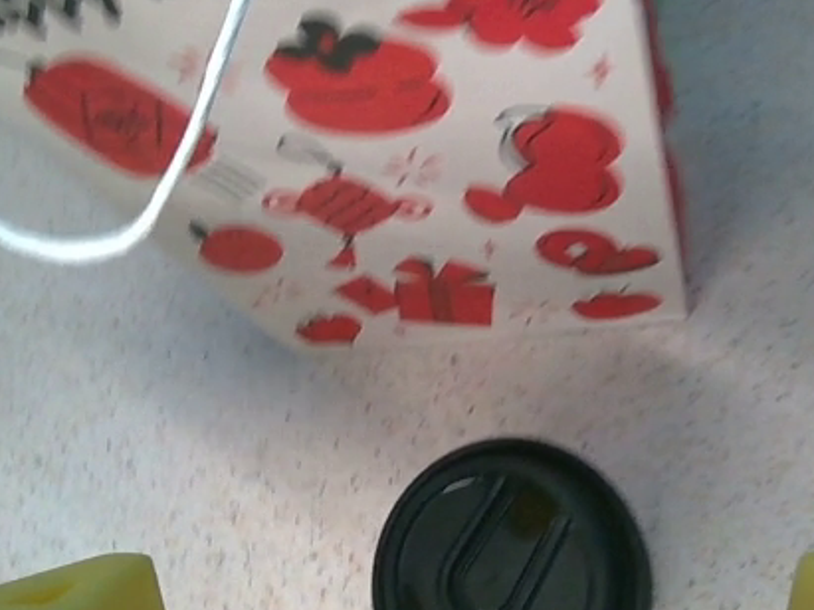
Will moving the gripper forward by 0.04 metres overshoot the black lid located at (509,577) at the fingertips? -> no
Relative to the black lid located at (509,577), is the gift bag located at (355,66) up or down in the image? -> up
To reach the black lid located at (509,577), does the gift bag located at (355,66) need to go left or right, judging by the image? -> right
fingertips past the gift bag located at (355,66) after moving the gripper 0.11 metres forward? -> no
